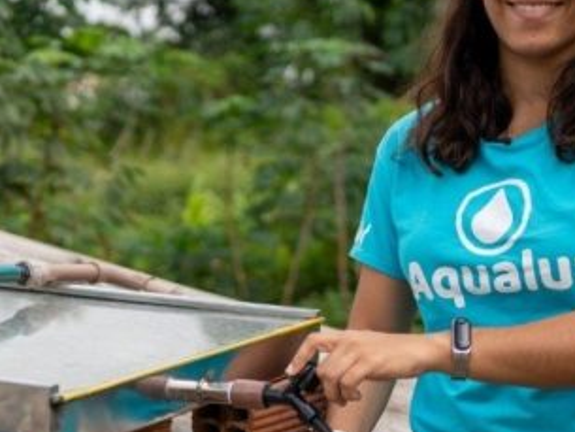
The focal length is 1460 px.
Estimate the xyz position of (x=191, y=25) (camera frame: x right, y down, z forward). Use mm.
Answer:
(-943, -1872, 14333)

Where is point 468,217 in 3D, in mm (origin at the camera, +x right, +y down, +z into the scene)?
(213, 2, 1752)

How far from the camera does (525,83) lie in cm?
181

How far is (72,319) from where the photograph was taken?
2171 millimetres

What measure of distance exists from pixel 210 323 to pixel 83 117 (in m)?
3.63

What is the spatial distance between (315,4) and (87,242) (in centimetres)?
166

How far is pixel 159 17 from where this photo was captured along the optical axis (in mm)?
14507

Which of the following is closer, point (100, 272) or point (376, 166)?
point (376, 166)

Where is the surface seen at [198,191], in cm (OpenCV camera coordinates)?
(-52, -14, 855)

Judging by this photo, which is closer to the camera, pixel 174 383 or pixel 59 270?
pixel 174 383

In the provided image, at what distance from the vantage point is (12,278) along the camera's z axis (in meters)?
2.31

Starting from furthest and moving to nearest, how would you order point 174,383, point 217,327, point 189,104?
point 189,104
point 217,327
point 174,383

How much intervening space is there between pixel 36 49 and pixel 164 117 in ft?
8.53

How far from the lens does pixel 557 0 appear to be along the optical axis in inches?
68.2

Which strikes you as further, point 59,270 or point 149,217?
point 149,217

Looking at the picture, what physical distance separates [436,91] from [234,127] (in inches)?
167

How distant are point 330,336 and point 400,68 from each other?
8173 mm

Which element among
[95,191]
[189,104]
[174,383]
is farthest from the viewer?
[189,104]

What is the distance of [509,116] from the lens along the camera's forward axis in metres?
1.82

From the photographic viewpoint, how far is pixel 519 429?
175cm

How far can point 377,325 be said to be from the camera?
1.95 meters

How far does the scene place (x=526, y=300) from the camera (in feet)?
5.63

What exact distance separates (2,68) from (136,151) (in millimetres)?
4253
